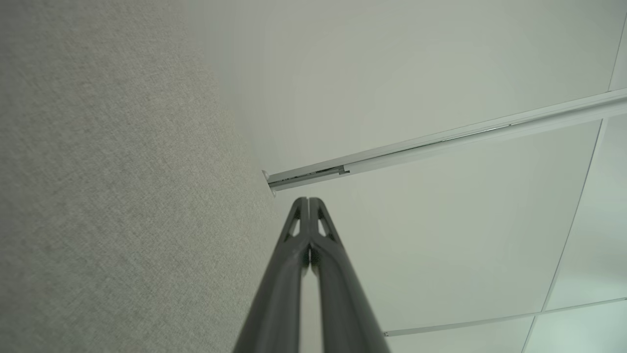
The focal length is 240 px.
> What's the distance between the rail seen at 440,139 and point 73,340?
746 millimetres.
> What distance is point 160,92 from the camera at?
216 millimetres.
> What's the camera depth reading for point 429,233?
865 millimetres.
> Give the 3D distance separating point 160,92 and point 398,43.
554 millimetres.
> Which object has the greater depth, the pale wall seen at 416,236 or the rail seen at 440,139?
The pale wall.
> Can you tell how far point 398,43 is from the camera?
581 millimetres.
